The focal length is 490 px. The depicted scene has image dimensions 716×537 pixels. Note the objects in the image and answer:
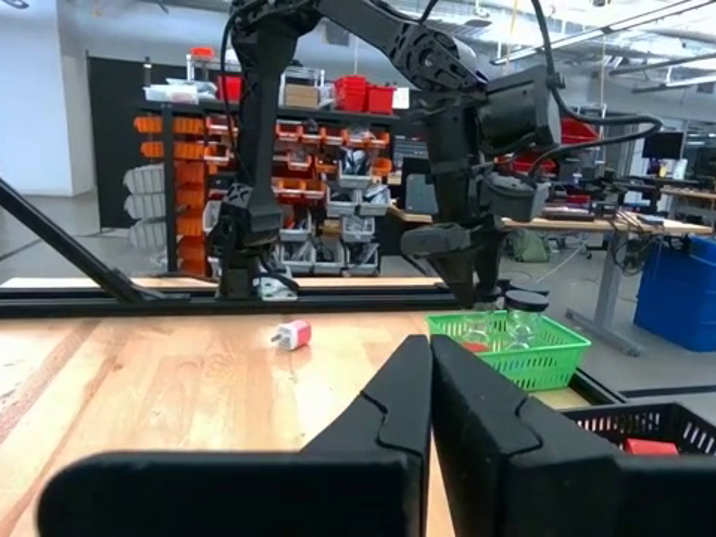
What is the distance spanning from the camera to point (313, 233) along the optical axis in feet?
7.842

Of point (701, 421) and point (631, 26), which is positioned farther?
point (631, 26)

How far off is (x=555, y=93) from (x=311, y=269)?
190.0 cm

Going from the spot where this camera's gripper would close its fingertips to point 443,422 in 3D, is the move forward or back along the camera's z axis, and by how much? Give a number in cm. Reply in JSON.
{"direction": "back", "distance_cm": 2.2}

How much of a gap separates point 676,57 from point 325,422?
5.726 metres

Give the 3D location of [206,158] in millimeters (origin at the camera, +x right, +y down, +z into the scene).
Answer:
(-736, -535, 2391)

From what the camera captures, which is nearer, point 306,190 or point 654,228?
point 306,190

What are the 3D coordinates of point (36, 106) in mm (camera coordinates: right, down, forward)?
(-3040, -1533, 4681)

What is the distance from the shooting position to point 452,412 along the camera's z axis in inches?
3.18

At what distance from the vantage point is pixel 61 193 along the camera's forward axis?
4.872 meters

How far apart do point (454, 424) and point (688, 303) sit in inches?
130.67

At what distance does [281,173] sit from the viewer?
2.319 metres

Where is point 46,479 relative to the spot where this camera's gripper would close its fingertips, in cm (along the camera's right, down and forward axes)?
(-24.1, 13.5, 24.9)

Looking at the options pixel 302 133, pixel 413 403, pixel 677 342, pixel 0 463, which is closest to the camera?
pixel 413 403

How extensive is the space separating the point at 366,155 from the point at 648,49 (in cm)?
408.3

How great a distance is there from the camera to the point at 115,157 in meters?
3.756

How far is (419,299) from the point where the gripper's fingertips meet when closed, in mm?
656

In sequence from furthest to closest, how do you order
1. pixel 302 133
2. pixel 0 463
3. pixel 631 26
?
pixel 631 26
pixel 302 133
pixel 0 463

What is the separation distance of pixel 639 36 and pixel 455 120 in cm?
543.5

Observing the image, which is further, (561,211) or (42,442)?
(561,211)

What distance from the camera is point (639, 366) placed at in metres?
2.562

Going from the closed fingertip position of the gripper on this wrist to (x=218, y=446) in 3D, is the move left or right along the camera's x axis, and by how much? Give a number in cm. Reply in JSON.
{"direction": "left", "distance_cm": 13.1}

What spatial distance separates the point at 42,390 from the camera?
47.5 cm

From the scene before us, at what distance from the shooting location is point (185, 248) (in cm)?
254.1

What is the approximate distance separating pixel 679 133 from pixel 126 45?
5.299 metres

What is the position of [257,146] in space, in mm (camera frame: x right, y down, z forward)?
(-129, -157, 631)

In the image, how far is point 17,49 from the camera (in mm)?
4565
